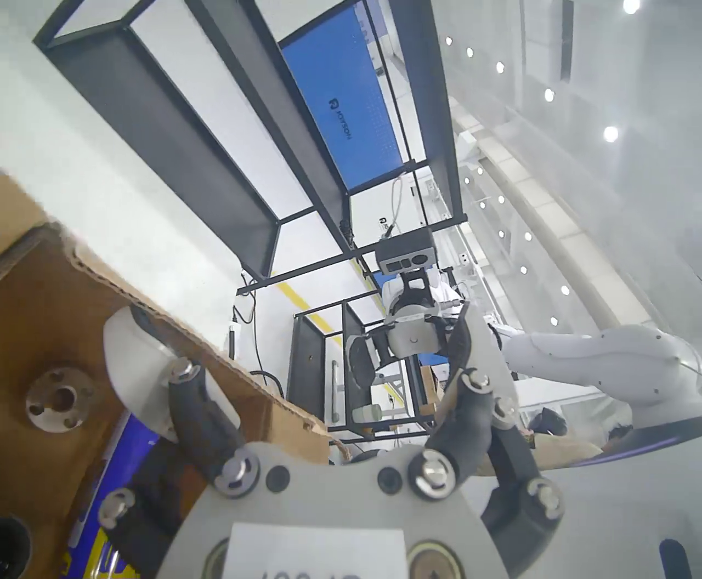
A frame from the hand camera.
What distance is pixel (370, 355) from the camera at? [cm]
The depth is 30.3 cm.

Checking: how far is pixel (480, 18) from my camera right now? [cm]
409.4 cm or so.

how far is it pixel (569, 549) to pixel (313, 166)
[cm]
My estimate is 87.3 cm.

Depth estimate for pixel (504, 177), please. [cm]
Maybe 496.8 cm.

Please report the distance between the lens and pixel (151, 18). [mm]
It's about 1386 mm away.

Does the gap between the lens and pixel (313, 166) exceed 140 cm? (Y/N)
N.

